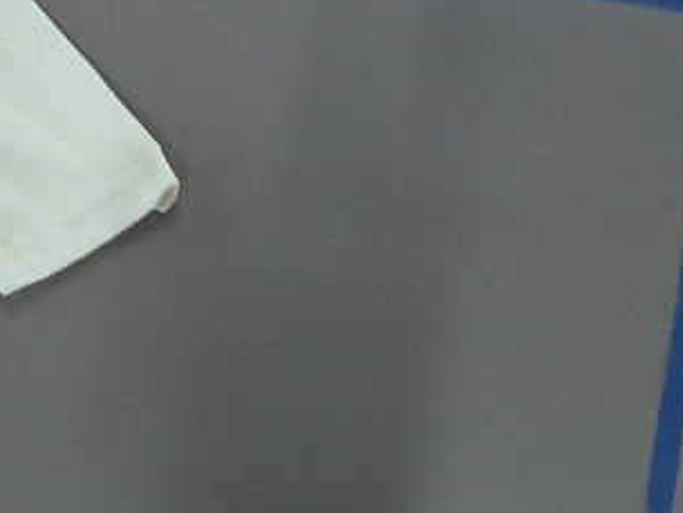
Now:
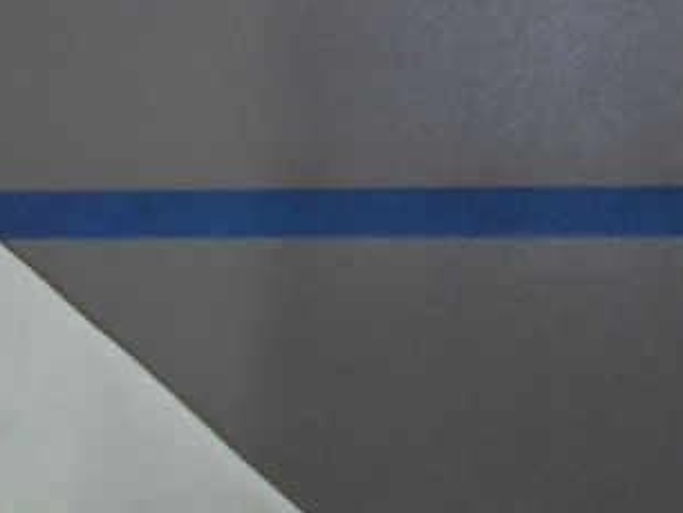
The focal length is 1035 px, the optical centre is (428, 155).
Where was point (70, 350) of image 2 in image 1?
out of view
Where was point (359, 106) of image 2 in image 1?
out of view
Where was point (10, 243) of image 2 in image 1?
out of view
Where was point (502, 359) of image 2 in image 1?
out of view
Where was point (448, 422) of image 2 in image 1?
[136, 6]
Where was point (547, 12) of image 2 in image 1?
out of view
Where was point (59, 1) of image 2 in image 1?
out of view
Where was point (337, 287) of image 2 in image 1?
out of view
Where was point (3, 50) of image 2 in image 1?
out of view
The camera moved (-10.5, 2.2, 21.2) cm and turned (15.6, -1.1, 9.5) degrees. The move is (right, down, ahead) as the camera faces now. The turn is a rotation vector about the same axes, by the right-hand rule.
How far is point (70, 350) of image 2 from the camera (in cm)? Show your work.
Match in image 1: out of view, so can't triangulate
Depth by eye ~ 19.2 cm
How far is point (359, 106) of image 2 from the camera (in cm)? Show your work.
Match in image 1: out of view, so can't triangulate
Depth by eye ~ 20.5 cm
